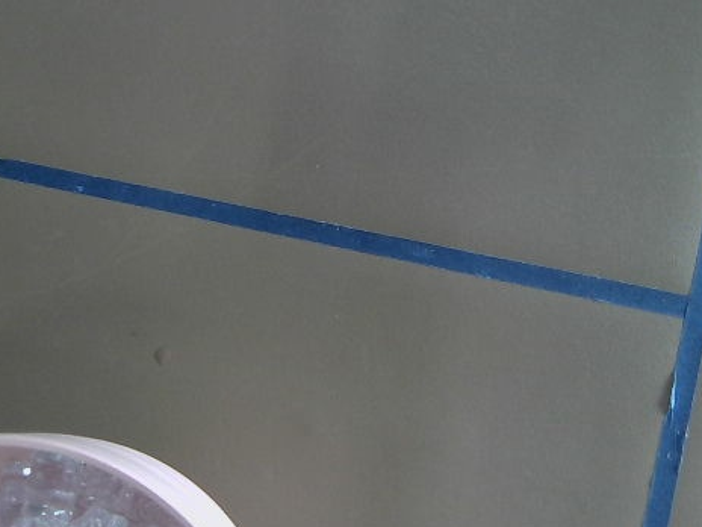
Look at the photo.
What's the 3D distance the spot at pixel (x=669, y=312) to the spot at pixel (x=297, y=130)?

18.6 cm

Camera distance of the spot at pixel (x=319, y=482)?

32.4 cm

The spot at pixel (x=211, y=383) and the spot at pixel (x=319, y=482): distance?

6.8 cm

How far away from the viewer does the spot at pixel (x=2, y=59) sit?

34.2 cm

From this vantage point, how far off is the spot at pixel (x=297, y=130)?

32.8 cm

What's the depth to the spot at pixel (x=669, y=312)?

31.2 cm

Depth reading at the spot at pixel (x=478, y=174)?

32.0 cm

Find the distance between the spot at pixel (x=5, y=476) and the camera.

28.9 cm

